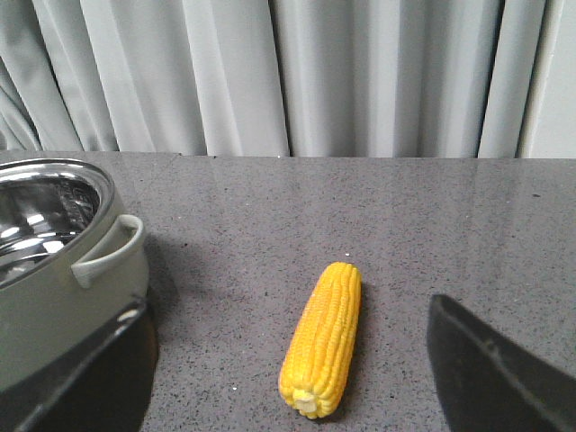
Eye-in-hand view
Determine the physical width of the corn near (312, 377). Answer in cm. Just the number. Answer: 5.0
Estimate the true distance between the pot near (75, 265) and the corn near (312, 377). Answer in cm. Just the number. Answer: 20.1
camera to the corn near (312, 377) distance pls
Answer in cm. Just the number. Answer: 32.7
